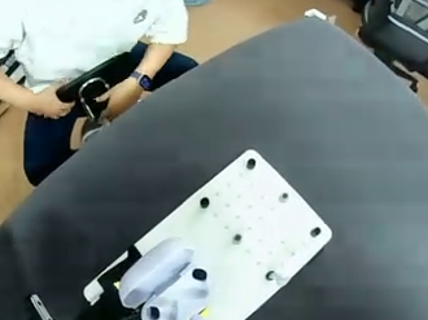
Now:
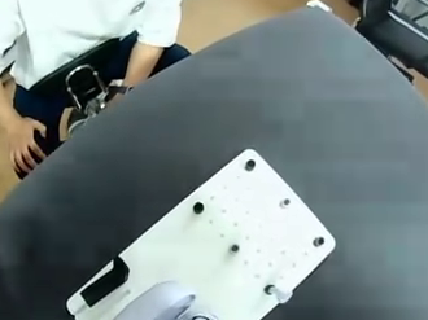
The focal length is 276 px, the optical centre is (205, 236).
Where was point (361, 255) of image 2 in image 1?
[359, 246]
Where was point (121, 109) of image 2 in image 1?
[132, 118]
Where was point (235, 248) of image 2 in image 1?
[238, 237]
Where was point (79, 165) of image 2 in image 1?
[96, 166]
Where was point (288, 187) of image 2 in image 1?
[286, 183]
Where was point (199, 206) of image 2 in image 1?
[205, 201]
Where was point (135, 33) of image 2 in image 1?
[140, 43]
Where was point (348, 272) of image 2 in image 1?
[347, 262]
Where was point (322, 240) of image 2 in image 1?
[318, 230]
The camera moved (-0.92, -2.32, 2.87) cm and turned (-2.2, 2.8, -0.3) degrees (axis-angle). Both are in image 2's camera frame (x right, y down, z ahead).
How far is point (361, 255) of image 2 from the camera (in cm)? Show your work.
In image 1: (359, 246)
Lens distortion: too large to triangulate
Estimated depth: about 30.7 cm
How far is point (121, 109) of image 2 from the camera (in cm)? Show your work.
In image 1: (132, 118)
Lens distortion: too large to triangulate
Estimated depth: about 34.3 cm
